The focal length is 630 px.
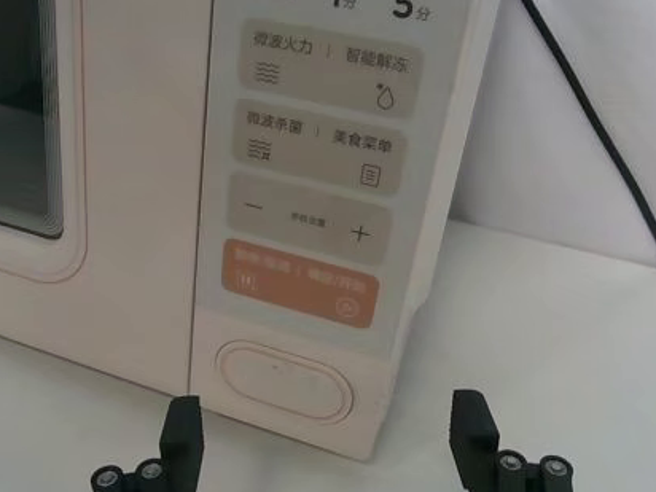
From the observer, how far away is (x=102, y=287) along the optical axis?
259 millimetres

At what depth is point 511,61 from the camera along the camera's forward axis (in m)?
0.458

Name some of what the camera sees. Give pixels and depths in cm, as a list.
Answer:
- button [284, 379]: 25.1 cm

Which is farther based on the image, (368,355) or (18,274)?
(18,274)

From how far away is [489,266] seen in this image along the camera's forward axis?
0.453 meters

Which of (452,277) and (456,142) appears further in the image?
(452,277)

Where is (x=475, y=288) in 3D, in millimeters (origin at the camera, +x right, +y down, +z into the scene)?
(97, 28, 423)

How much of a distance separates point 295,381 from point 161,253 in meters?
0.072

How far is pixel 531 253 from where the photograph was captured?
0.480 metres

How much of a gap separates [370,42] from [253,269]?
0.305ft

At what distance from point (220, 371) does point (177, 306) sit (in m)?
0.033

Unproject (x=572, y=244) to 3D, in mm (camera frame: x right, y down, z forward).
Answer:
(192, -2, 504)

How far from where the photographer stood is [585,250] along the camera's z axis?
19.74 inches

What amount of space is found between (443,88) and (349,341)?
9.9 cm

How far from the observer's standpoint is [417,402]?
319mm

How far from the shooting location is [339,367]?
0.790 feet

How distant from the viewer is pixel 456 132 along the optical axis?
0.693 ft

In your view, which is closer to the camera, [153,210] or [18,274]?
[153,210]
